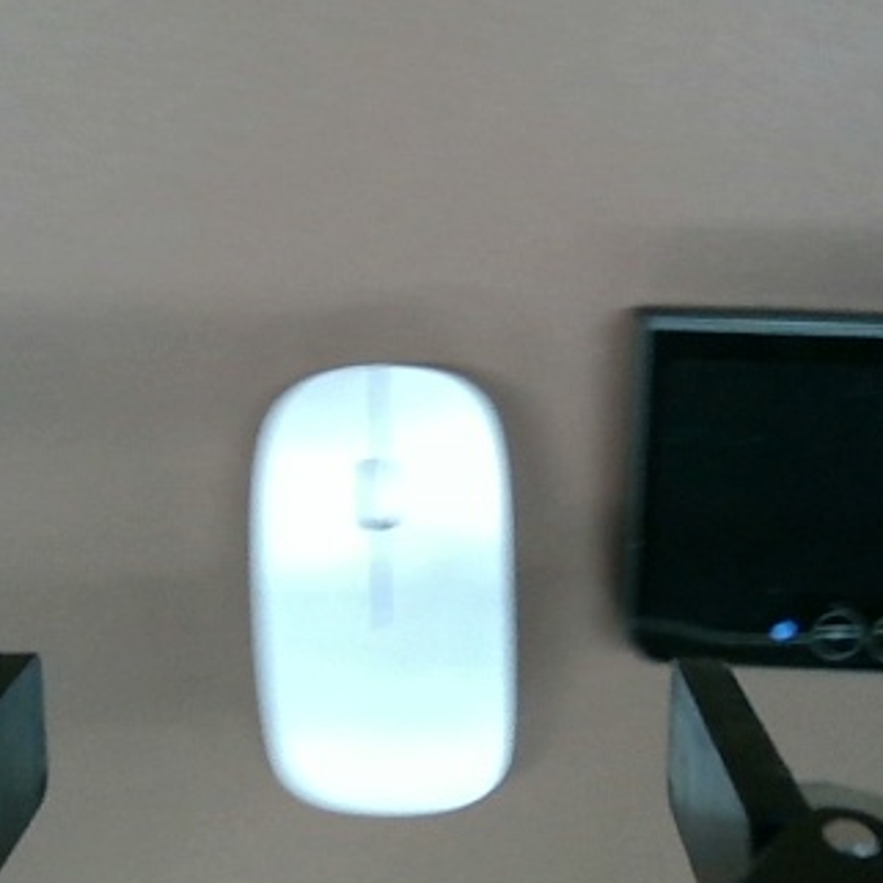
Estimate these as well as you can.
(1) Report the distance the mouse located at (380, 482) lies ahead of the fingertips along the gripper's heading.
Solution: 7.1 cm
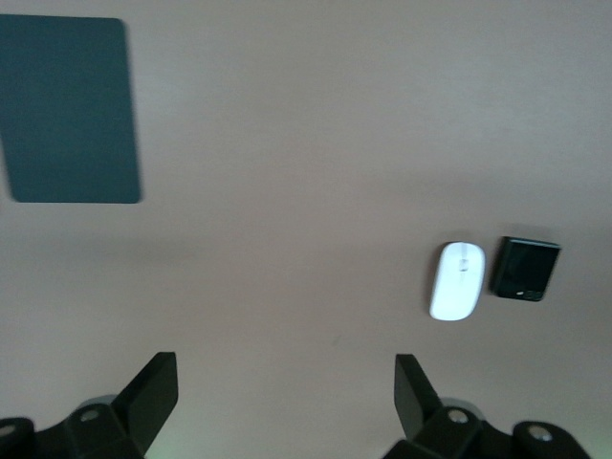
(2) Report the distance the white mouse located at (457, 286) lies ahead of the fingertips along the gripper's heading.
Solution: 31.7 cm
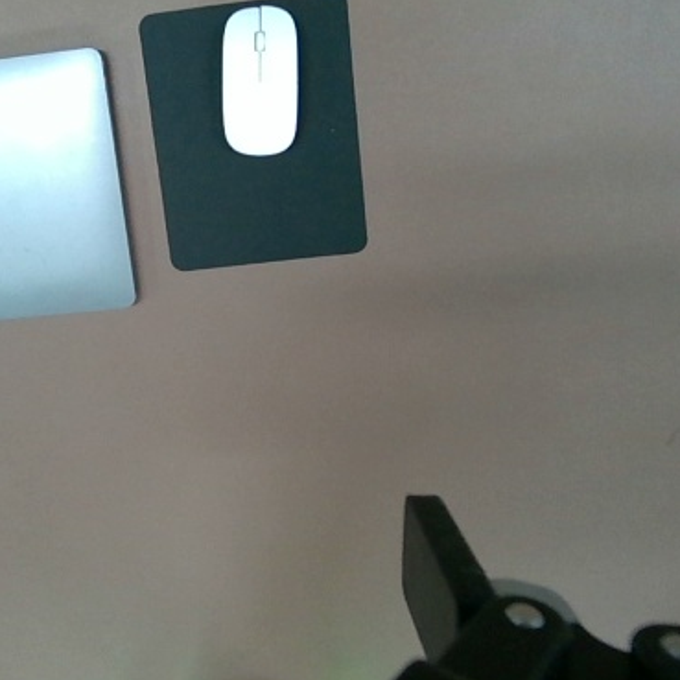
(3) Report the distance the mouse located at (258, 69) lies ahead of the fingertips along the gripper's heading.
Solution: 39.8 cm
